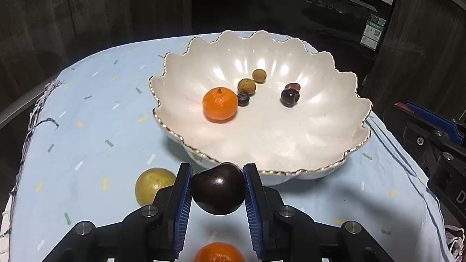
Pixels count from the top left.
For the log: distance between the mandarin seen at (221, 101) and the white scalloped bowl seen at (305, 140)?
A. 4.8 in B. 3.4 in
A
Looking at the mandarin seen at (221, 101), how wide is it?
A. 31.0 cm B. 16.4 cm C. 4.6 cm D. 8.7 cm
C
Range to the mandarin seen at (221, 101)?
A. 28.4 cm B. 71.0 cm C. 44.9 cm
A
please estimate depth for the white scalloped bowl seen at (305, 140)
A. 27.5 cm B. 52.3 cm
A
